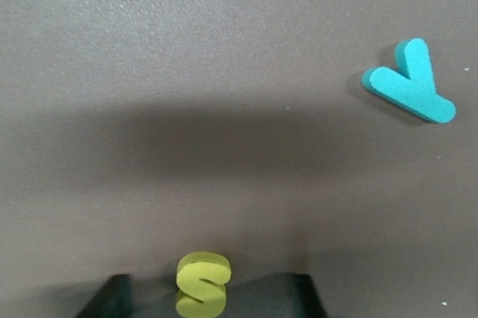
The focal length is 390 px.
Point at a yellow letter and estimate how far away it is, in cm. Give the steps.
Location: (204, 275)
Endpoints: (177, 286), (224, 286)
Size in pixels = 224 - 177 = 47 px
True size ~ 1.7 cm
Depth = focal length * true size / size in pixels = 390 * 1.7 / 47 = 14.1 cm
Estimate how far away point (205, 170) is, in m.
0.143
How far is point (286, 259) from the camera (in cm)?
15.2
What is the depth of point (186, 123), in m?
0.139
